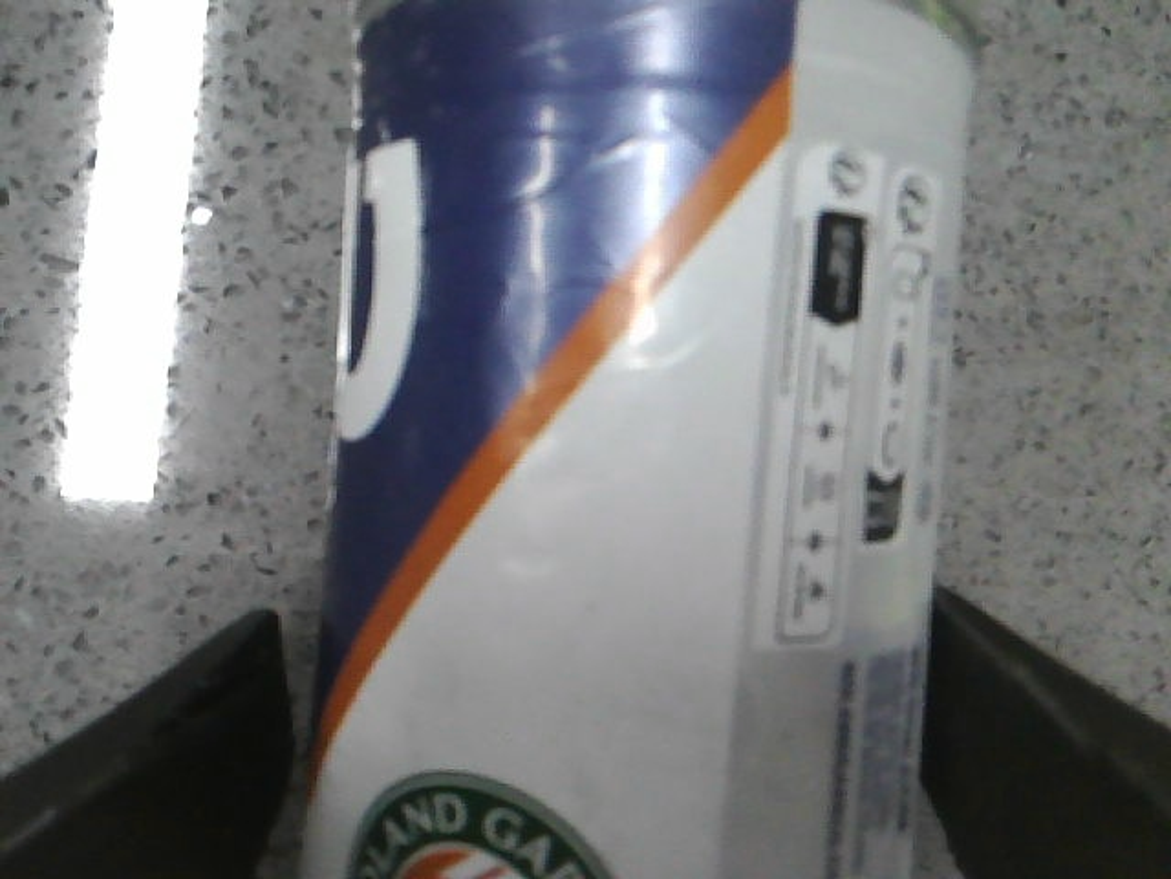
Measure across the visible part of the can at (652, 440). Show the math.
Real size ≈ 6.1 cm
Edge pixels: (337, 421), (941, 459)
Apparent size = √((941 - 337)² + (459 - 421)²) = 605 px
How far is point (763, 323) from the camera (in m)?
0.08
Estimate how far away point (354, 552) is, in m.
0.08
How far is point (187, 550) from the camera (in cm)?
13.6
